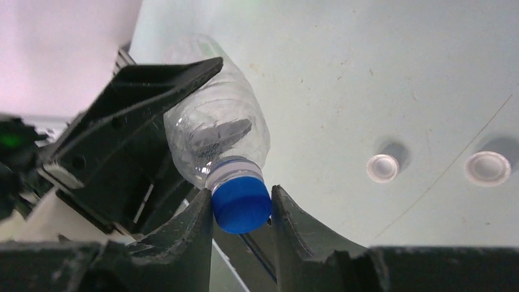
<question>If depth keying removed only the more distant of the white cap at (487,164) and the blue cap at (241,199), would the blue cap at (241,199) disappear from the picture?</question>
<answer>no</answer>
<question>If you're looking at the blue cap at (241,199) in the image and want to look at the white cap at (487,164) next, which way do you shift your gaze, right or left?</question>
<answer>right</answer>
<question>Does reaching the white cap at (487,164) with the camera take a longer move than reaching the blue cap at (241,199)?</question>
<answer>yes</answer>
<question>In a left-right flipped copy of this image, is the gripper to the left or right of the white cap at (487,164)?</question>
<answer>right</answer>
